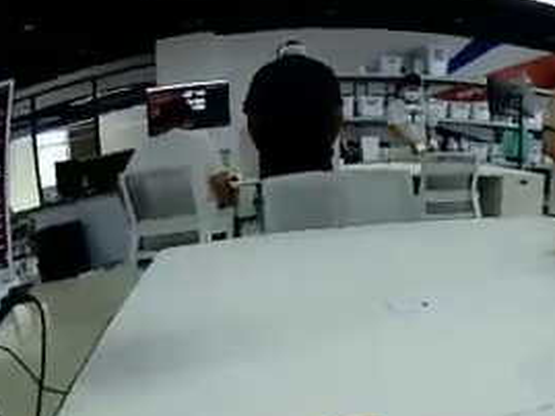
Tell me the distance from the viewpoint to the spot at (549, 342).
451 mm
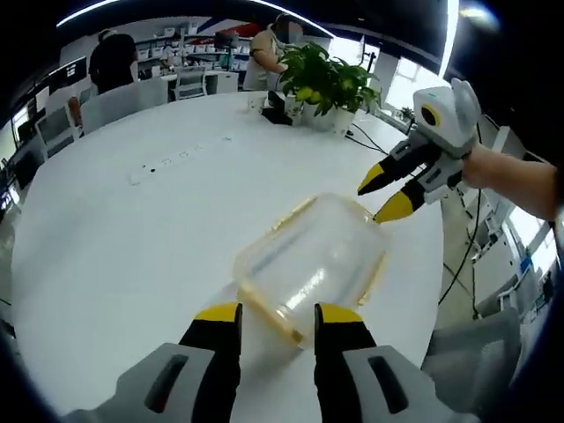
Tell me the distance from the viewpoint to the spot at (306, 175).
385 mm
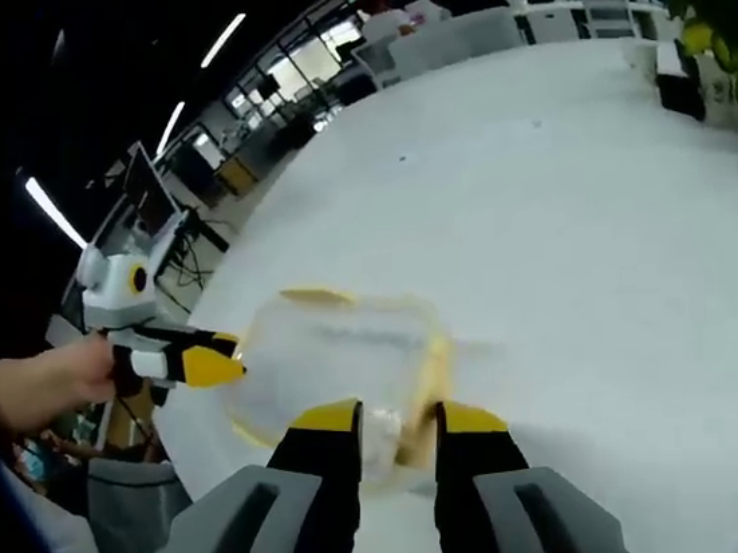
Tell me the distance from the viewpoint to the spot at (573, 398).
126 mm
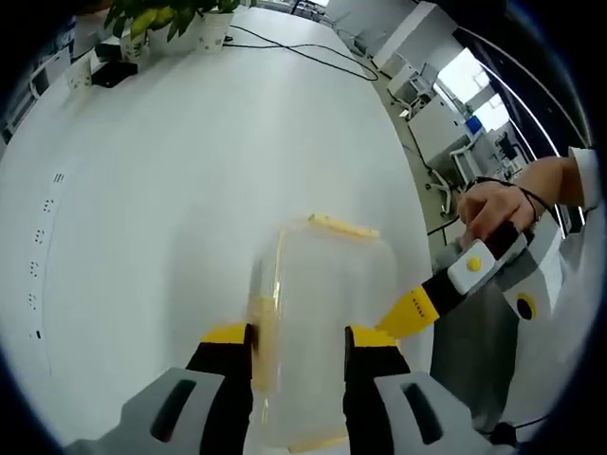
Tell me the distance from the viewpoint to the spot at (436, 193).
1961 mm
